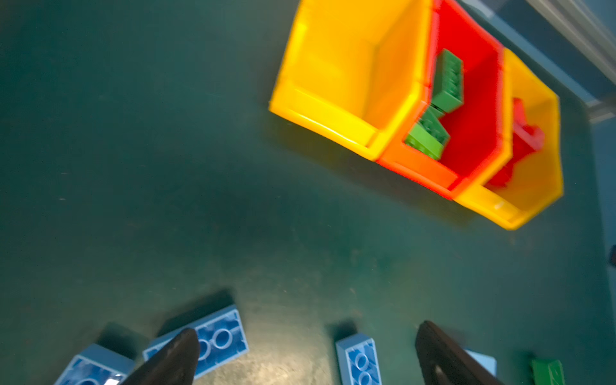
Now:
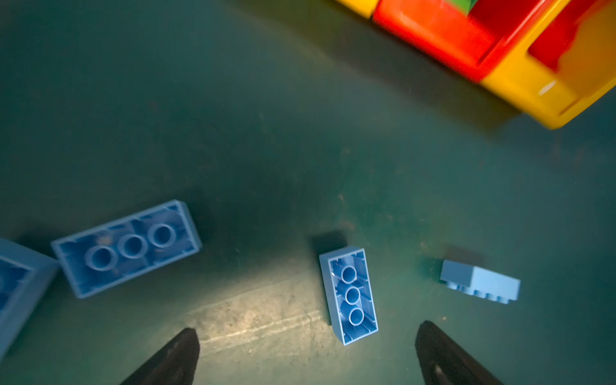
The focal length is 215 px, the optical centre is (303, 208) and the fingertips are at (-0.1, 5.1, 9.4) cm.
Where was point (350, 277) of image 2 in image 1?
[362, 363]
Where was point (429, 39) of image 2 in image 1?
[416, 177]
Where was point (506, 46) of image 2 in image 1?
[468, 181]
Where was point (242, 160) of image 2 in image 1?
[278, 265]
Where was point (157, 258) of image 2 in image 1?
[216, 357]
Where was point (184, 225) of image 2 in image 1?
[240, 329]
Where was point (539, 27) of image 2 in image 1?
[488, 173]
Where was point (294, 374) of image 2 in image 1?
out of view
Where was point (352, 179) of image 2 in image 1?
[360, 274]
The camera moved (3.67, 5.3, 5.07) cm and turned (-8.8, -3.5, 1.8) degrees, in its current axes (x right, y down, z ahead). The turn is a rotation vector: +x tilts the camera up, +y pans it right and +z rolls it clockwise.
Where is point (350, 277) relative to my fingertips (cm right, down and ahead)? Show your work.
In image 1: (362, 363)
Lens distortion: small, but non-square pixels can throw off triangulation
Depth ≈ 17.0 cm
Right of the camera ≈ 3.7 cm
Down from the camera ≈ 5.1 cm
From the fingertips = (right, down, depth) - fingertips = (3.7, 5.1, 17.0) - (-0.1, 5.1, 9.4) = (3.8, 0.0, 7.6) cm
Between the fingers? no
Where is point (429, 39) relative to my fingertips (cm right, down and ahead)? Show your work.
In image 1: (416, 177)
Lens distortion: small, but non-square pixels can throw off triangulation
Depth ≈ 17.0 cm
Right of the camera ≈ 10.0 cm
Down from the camera ≈ -12.5 cm
From the fingertips = (right, down, depth) - fingertips = (10.0, -12.5, 17.0) - (-0.1, 5.1, 9.4) = (10.1, -17.6, 7.6) cm
Between the fingers? no
